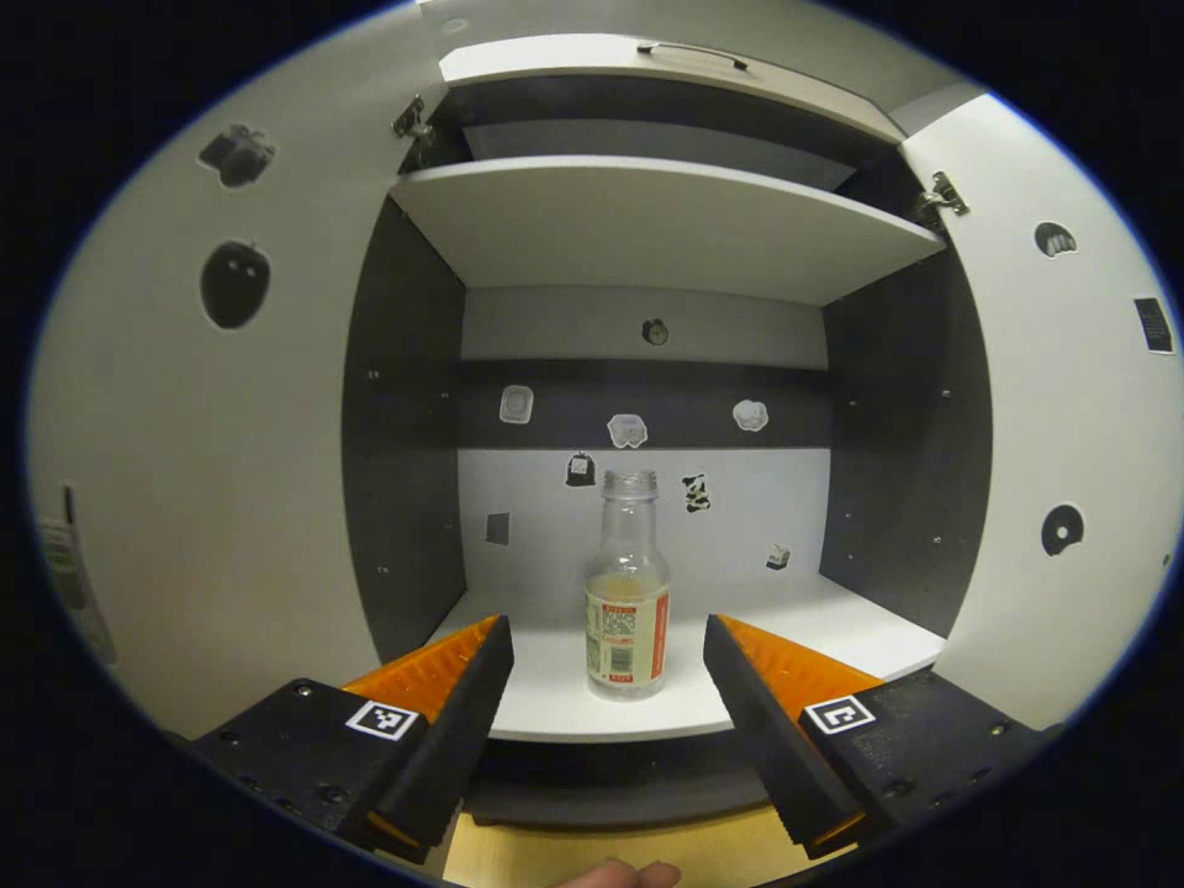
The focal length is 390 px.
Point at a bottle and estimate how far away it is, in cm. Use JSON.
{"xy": [628, 592], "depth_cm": 24.4}
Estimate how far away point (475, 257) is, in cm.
35.4
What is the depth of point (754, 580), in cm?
47.2
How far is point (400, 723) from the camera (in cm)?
5.9
